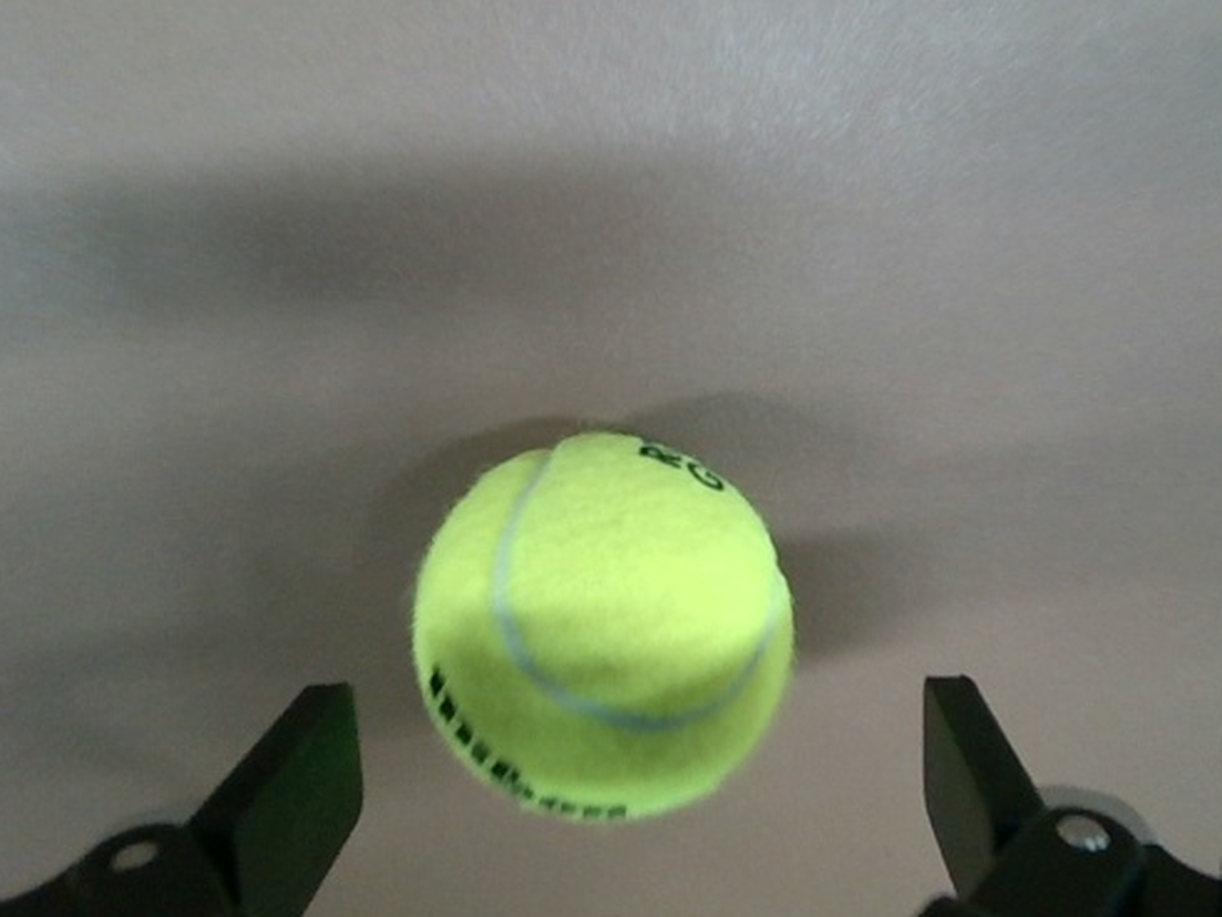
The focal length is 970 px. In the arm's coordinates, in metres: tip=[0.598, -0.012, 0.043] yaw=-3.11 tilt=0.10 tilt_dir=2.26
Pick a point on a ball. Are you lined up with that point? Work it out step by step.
Ball: pixel (607, 627)
Where the gripper would land: (643, 702)
Error right in the image ~ -0.004 m
Error up in the image ~ 0.021 m
Image right, in the arm's axes = (cos(yaw), sin(yaw)) = (cos(-3.11), sin(-3.11)) = (-1.000, -0.032)
Image up, in the arm's axes = (-sin(yaw), cos(yaw)) = (0.032, -1.000)
Move = error right * image right + error up * image up = -0.004 * (-1.000, -0.032) + 0.021 * (0.032, -1.000) = (0.005, -0.021) m
New position = tip + move = (0.598, -0.012) + (0.005, -0.021) = (0.603, -0.033) m
Distance to move = sqrt(0.005**2 + (-0.021)**2) = 0.022 m
Lined up (within 0.02 m)? 0.022 >= 0.02, so no
